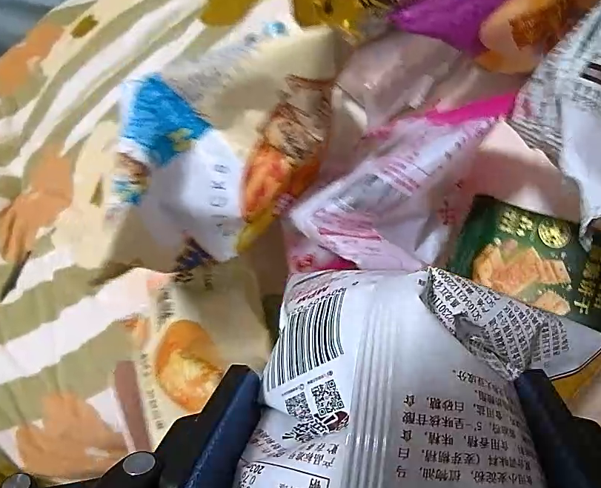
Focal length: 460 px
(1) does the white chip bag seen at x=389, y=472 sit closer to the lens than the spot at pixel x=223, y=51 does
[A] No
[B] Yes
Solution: B
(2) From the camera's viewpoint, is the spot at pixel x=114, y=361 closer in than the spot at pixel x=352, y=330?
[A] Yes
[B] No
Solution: B
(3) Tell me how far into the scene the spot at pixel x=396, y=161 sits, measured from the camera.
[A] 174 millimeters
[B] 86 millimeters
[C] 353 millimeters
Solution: A
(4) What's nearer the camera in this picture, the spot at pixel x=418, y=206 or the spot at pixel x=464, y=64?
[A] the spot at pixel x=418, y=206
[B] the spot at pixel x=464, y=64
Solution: A
